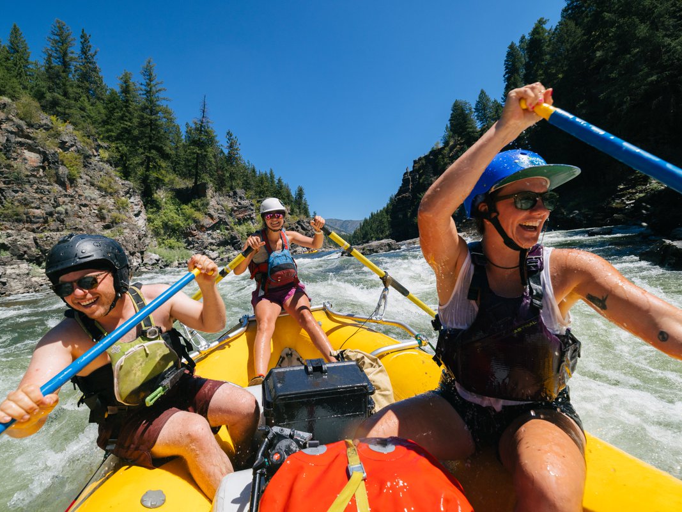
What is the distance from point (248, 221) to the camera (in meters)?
42.9

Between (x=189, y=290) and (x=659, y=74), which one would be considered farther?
(x=659, y=74)

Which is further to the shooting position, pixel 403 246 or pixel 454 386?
pixel 403 246

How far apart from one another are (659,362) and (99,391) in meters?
5.93

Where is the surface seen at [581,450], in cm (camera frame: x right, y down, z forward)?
(94, 77, 137)

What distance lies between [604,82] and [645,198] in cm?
1535

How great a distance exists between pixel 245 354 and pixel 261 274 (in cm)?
94

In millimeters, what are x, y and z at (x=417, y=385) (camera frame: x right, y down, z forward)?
(622, 1070, 2813)

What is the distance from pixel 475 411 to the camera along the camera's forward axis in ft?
5.25

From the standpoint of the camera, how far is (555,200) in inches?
57.5

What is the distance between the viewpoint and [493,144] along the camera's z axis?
1.31 m

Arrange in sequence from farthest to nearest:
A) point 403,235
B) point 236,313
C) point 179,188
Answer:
point 403,235, point 179,188, point 236,313

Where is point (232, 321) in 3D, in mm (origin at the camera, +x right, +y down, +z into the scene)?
(-2411, 1444, 7329)

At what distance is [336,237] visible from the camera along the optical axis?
4958mm

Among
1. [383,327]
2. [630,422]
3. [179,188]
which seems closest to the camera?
[630,422]

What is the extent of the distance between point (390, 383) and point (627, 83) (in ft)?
98.4

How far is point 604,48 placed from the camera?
27.2m

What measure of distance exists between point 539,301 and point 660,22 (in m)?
31.9

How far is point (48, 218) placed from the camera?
16.6 metres

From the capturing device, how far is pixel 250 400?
2.09m

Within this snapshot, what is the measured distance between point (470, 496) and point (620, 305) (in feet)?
3.34

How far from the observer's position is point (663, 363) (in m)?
4.37
